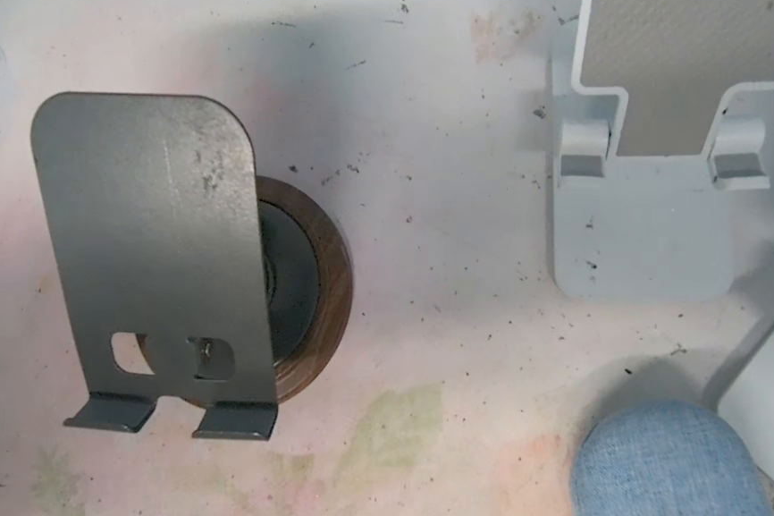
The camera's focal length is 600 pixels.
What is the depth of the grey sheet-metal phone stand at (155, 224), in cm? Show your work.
Physical size ≈ 9.2 cm
Opposite edges: (139, 94), (177, 396)
Size in the image = √((177 - 139)² + (396 - 94)²) = 304 px
Distance = focal length · physical size / size in the image = 600 · 9.2 / 304 = 18.2 cm
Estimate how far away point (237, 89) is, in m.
0.273
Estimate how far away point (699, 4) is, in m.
0.164
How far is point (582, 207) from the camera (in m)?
0.237
